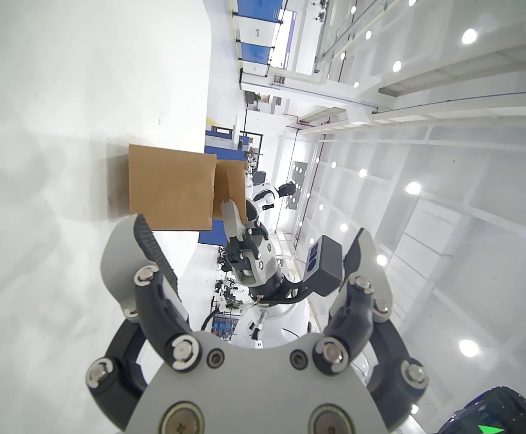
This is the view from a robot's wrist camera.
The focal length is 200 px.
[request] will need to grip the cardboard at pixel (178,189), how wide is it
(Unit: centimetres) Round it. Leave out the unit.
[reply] 8
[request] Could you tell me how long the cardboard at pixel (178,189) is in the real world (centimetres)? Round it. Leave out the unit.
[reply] 12
